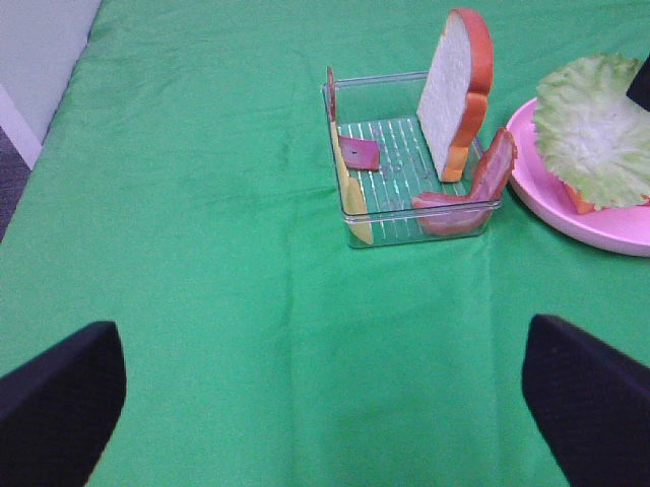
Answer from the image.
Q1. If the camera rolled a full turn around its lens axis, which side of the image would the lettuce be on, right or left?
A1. right

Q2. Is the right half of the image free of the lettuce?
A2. no

